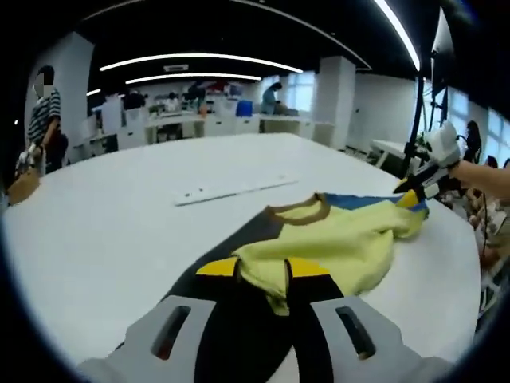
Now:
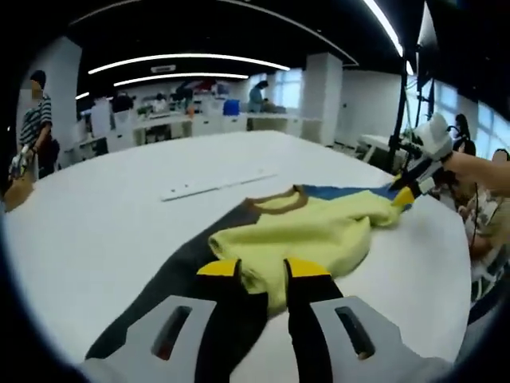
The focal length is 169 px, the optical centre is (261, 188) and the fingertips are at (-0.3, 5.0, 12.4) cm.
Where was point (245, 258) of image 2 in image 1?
[269, 275]
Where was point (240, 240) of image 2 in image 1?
[264, 256]
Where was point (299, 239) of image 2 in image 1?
[324, 254]
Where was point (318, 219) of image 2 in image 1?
[344, 233]
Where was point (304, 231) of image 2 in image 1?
[330, 245]
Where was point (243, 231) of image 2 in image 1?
[267, 246]
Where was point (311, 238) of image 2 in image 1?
[337, 252]
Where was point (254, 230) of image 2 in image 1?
[279, 245]
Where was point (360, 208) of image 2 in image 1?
[383, 220]
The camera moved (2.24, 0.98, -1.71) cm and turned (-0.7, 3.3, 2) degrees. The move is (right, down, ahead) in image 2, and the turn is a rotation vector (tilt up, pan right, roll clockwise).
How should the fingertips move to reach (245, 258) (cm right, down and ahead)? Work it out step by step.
Match in image 1: (269, 275)
Lens distortion: too large to triangulate
Depth ≈ 17.0 cm
Right of the camera ≈ -1.8 cm
Down from the camera ≈ 7.6 cm
Offset = (right, down, depth) − fingertips = (-1.8, 7.6, 17.0) − (-0.3, 5.0, 12.4) = (-1.5, 2.6, 4.6) cm
Between the fingers? no
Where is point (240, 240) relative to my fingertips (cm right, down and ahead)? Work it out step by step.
Match in image 1: (264, 256)
Lens distortion: too large to triangulate
Depth ≈ 19.1 cm
Right of the camera ≈ -2.5 cm
Down from the camera ≈ 6.1 cm
Offset = (right, down, depth) − fingertips = (-2.5, 6.1, 19.1) − (-0.3, 5.0, 12.4) = (-2.2, 1.1, 6.7) cm
Between the fingers? no
